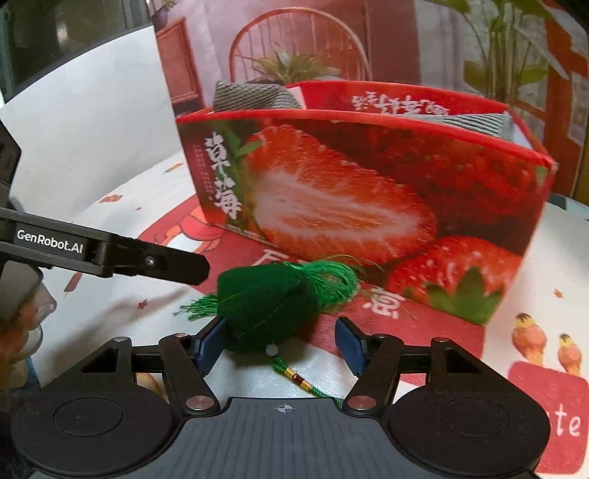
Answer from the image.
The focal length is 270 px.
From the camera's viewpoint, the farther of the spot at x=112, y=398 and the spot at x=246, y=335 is the spot at x=246, y=335.
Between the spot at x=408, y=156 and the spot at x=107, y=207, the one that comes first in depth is the spot at x=408, y=156.
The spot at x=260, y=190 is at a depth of 22.5 centimeters.
